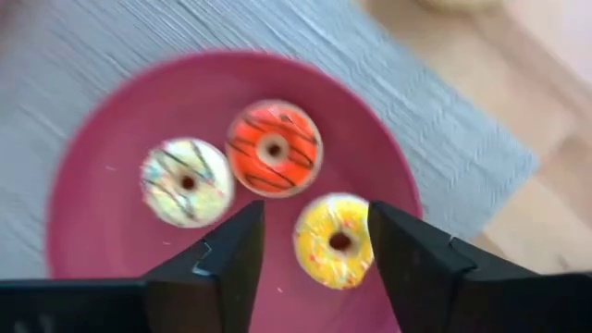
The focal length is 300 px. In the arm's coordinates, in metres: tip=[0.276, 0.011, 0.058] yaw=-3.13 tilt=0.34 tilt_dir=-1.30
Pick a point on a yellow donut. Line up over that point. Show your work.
Yellow donut: at (335, 240)
Where the gripper would land: (324, 198)
Gap right in the picture ≈ 0.006 m
Gap up in the picture ≈ -0.023 m
Picture right, in the arm's axes = (cos(yaw), sin(yaw)) = (cos(-3.13), sin(-3.13)) = (-1.000, -0.012)
Picture up, in the arm's axes = (-sin(yaw), cos(yaw)) = (0.012, -1.000)
Move = gap right * picture right + gap up * picture up = 0.006 * (-1.000, -0.012) + (-0.023) * (0.012, -1.000) = (-0.006, 0.023) m
Goal = tip + move = (0.276, 0.011) + (-0.006, 0.023) = (0.270, 0.034) m
Distance to move = sqrt((-0.006)^2 + 0.023^2) = 0.024 m
Lined up before the move (within 0.02 m)? 0.024 >= 0.02, so no
